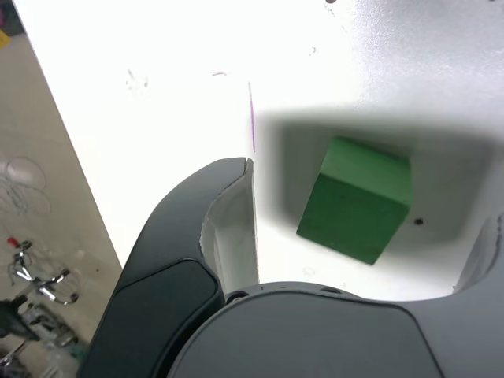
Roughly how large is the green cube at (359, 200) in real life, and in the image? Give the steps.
Real size ≈ 5.4 cm
Edges: (340, 252), (379, 151)
Size in pixels = √((379 − 340)² + (252 − 151)²) = 108 px
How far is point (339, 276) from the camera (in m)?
0.216
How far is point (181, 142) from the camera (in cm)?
20.5
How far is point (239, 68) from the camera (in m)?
0.161
